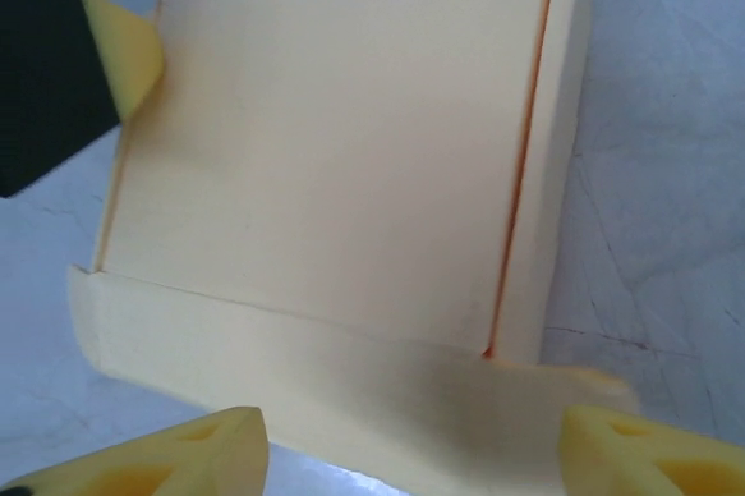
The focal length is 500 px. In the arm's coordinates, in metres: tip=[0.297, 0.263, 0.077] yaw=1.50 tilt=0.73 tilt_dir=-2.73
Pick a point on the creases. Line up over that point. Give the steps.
Creases: pixel (518, 189)
Going straight down, the gripper lands at: (451, 412)
Gap right in the picture: about 0.018 m
Gap up in the picture: about 0.050 m
Picture right, in the arm's axes = (cos(yaw), sin(yaw)) = (cos(1.50), sin(1.50)) = (0.071, 0.997)
Picture up, in the arm's axes = (-sin(yaw), cos(yaw)) = (-0.997, 0.071)
Move = gap right * picture right + gap up * picture up = 0.018 * (0.071, 0.997) + 0.050 * (-0.997, 0.071) = (-0.049, 0.021) m
New position = tip + move = (0.297, 0.263) + (-0.049, 0.021) = (0.248, 0.284) m
Length of the move = sqrt((-0.049)^2 + 0.021^2) = 0.053 m
Lined up before the move (within 0.02 m)? 0.053 >= 0.02, so no
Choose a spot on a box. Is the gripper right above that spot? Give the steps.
Box: pixel (346, 151)
Going straight down, the gripper lands at: (451, 412)
Gap right in the picture: about -0.027 m
Gap up in the picture: about 0.067 m
Picture right, in the arm's axes = (cos(yaw), sin(yaw)) = (cos(1.50), sin(1.50)) = (0.071, 0.997)
Picture up, in the arm's axes = (-sin(yaw), cos(yaw)) = (-0.997, 0.071)
Move = gap right * picture right + gap up * picture up = -0.027 * (0.071, 0.997) + 0.067 * (-0.997, 0.071) = (-0.069, -0.022) m
New position = tip + move = (0.297, 0.263) + (-0.069, -0.022) = (0.228, 0.241) m
Length of the move = sqrt((-0.069)^2 + (-0.022)^2) = 0.072 m
Lined up (within 0.02 m)? 0.072 >= 0.02, so no
